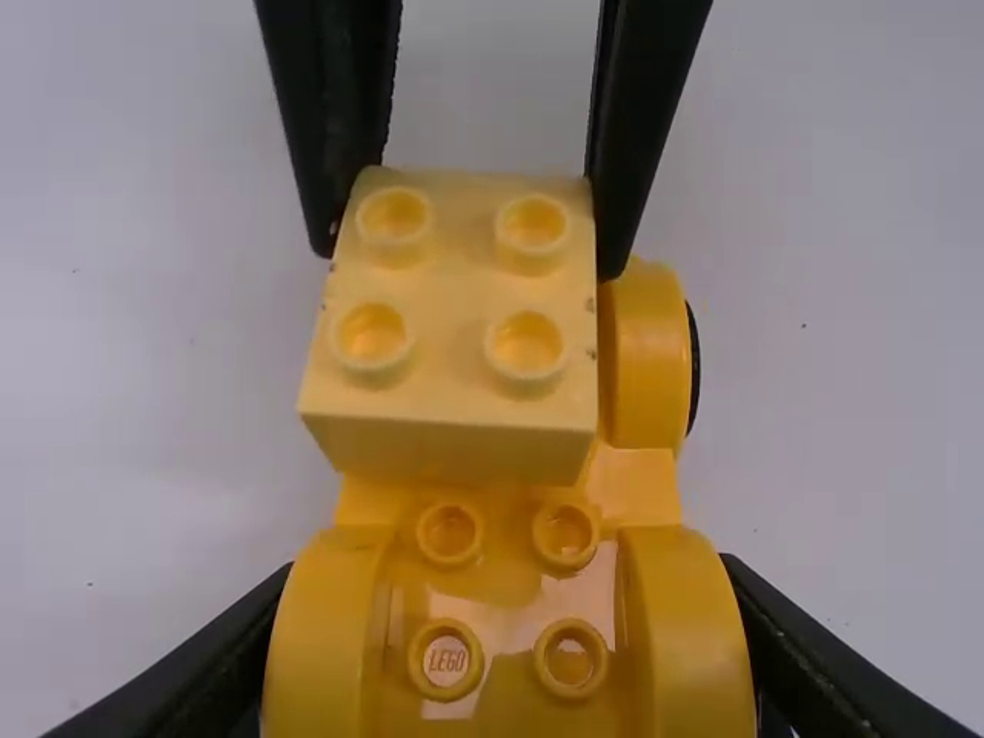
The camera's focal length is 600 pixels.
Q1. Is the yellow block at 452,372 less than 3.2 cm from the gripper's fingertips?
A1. nope

